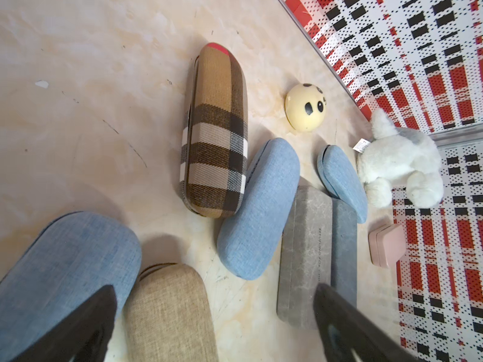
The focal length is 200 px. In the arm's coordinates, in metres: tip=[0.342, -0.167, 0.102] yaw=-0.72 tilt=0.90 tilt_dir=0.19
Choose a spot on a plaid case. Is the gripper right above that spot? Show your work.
Plaid case: pixel (213, 159)
Spot straight below the gripper: (159, 271)
Error right in the picture ≈ 0.036 m
Error up in the picture ≈ 0.080 m
Picture right, in the arm's axes = (cos(yaw), sin(yaw)) = (cos(-0.72), sin(-0.72)) = (0.752, -0.659)
Picture up, in the arm's axes = (-sin(yaw), cos(yaw)) = (0.659, 0.752)
Move = error right * picture right + error up * picture up = 0.036 * (0.752, -0.659) + 0.080 * (0.659, 0.752) = (0.080, 0.036) m
Target = tip + move = (0.342, -0.167) + (0.080, 0.036) = (0.422, -0.131) m
Length of the move = sqrt(0.080^2 + 0.036^2) = 0.088 m
Lined up (within 0.02 m)? 0.088 >= 0.02, so no
